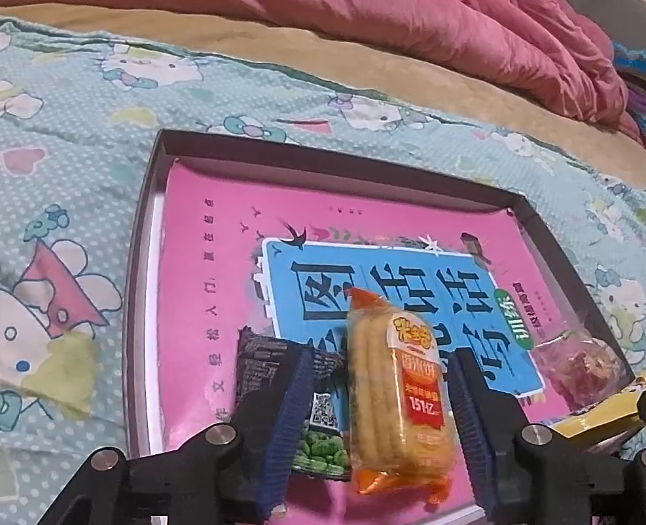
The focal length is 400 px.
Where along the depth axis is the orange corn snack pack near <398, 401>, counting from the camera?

15.3 cm

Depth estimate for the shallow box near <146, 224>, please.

18.8 cm

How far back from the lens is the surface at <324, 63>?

42.8 cm

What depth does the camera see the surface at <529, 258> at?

30.9 cm

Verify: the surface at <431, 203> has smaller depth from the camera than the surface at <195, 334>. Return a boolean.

false

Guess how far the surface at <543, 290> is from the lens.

29.1 cm

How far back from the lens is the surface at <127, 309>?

14.5 cm

